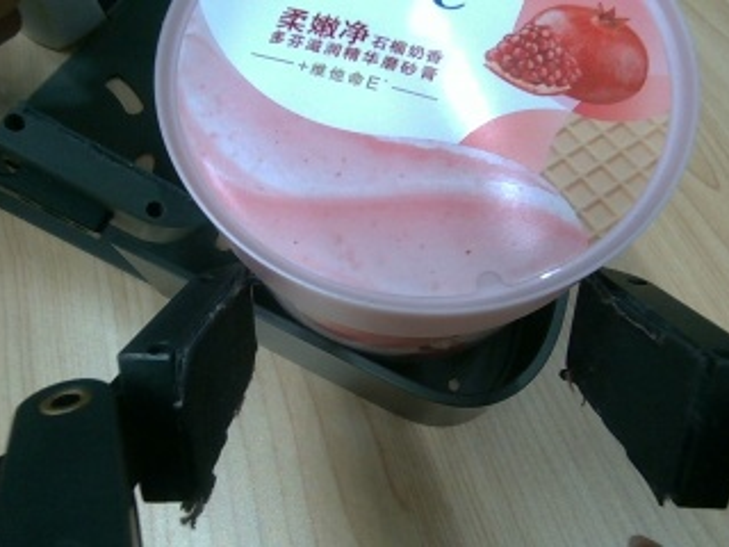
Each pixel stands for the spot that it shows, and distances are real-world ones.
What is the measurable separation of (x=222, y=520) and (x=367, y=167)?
12.3 cm

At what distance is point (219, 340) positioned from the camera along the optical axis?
0.076 metres

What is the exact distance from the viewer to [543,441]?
0.510 ft

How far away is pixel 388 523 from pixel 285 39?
0.131 m

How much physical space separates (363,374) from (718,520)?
0.113 m

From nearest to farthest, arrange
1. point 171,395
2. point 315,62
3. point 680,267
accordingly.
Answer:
point 171,395 < point 315,62 < point 680,267

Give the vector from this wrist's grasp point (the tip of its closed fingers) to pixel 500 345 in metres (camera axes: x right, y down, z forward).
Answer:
(0.035, 0.016, 0.046)

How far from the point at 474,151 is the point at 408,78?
0.60 inches

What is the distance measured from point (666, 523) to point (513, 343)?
69 mm

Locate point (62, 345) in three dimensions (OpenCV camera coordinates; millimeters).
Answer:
(-102, 24, 166)

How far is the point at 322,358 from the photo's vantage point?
12.1 cm

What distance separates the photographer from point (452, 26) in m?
0.077

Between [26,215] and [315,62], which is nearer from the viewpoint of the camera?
[315,62]

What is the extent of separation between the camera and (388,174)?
0.232 feet

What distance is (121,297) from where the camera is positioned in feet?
0.567

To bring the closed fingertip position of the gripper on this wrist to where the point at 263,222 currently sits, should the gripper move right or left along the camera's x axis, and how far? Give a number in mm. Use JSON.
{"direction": "left", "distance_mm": 23}

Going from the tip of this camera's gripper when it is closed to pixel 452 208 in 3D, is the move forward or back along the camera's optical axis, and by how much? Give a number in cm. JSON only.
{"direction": "back", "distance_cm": 4.4}

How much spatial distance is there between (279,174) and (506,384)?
0.284 feet

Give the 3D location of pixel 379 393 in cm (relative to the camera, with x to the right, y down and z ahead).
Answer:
(0.4, 3.3, 13.7)

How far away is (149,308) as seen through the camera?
17.1 cm

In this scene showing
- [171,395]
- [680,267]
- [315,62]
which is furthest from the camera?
[680,267]

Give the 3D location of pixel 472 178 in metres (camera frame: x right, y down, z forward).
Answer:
(0.015, -0.013, 0.070)

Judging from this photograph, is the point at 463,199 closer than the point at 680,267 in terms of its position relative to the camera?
Yes

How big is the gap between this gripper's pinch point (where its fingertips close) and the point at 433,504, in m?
0.073

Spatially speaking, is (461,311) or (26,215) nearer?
(461,311)

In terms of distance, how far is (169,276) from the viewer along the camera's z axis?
138 mm

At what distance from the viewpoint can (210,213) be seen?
72 mm
